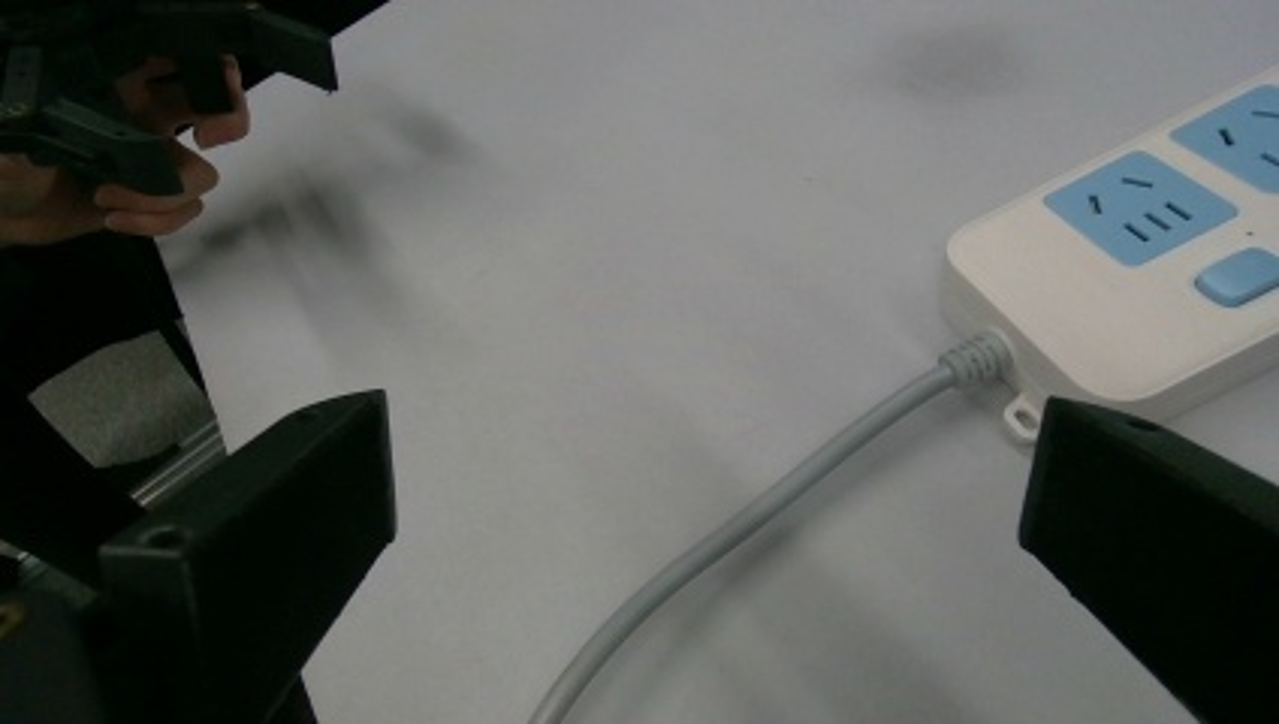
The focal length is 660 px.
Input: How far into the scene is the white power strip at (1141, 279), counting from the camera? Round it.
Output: approximately 0.17 m
